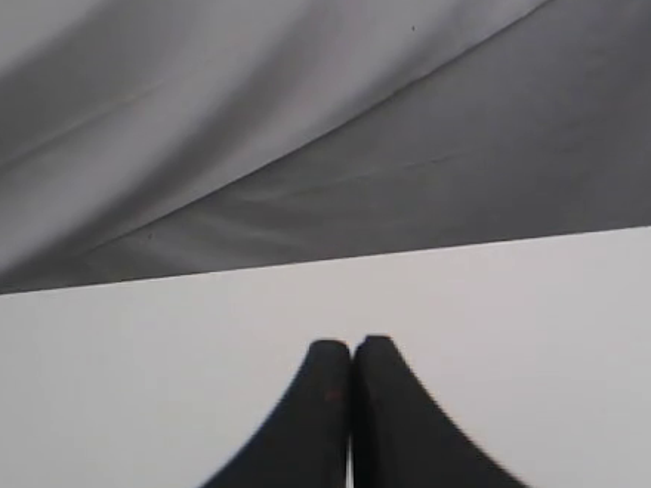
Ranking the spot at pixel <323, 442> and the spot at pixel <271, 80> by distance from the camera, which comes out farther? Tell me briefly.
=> Probably the spot at pixel <271, 80>.
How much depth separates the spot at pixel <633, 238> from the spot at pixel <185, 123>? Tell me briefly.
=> Estimated 40.4 centimeters.
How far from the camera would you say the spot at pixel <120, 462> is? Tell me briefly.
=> 51.3 centimeters, roughly.
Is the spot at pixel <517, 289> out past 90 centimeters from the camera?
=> No.
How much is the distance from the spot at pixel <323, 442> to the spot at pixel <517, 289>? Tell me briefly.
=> Straight line: 56.2 centimeters.
